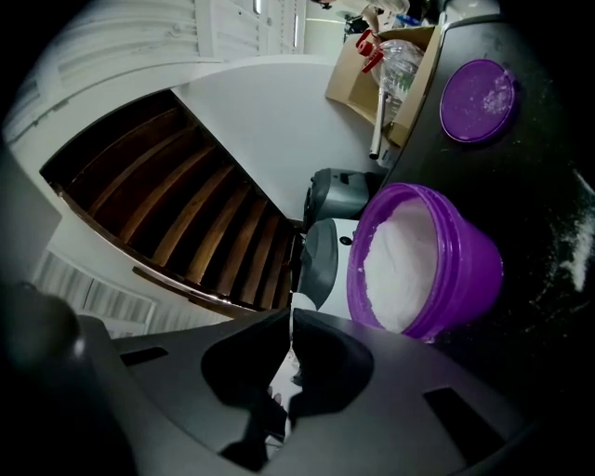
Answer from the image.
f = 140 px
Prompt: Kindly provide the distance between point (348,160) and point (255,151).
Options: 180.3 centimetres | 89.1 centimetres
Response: 89.1 centimetres

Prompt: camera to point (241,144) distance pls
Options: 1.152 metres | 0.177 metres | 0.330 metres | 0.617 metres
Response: 1.152 metres

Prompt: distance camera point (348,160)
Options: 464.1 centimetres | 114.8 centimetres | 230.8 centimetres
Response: 114.8 centimetres

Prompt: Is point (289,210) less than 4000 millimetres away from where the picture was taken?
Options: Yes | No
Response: Yes

